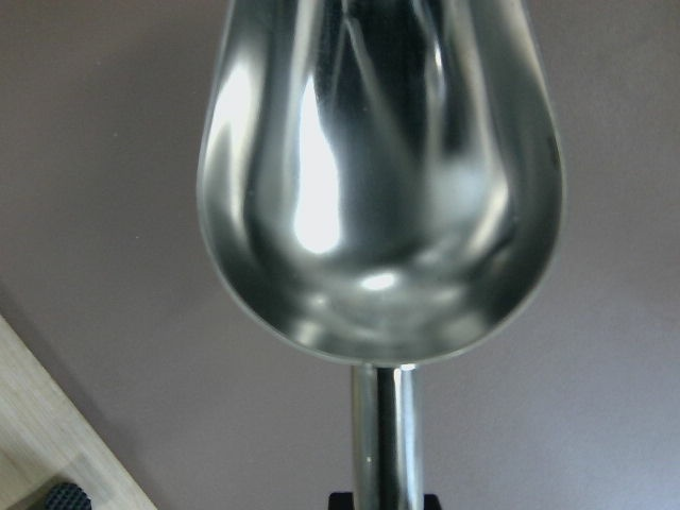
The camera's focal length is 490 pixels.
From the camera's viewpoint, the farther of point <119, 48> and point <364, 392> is point <119, 48>.
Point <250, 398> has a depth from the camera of 29.2 centimetres.
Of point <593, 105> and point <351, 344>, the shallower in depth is point <351, 344>.
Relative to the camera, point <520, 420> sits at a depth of 30.6 centimetres.
